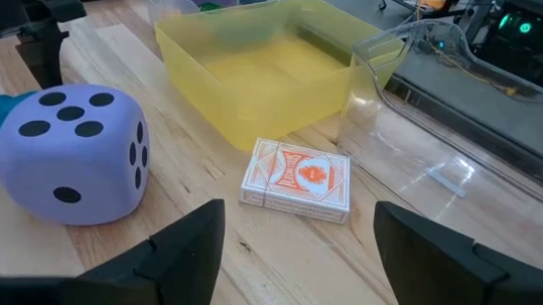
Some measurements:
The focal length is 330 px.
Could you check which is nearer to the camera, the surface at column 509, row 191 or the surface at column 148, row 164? The surface at column 148, row 164.
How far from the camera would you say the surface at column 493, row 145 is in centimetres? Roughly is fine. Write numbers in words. Thirty-eight centimetres.
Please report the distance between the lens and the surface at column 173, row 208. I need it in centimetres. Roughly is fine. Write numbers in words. Twenty-seven centimetres.
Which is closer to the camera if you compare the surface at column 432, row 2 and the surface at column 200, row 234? The surface at column 200, row 234.
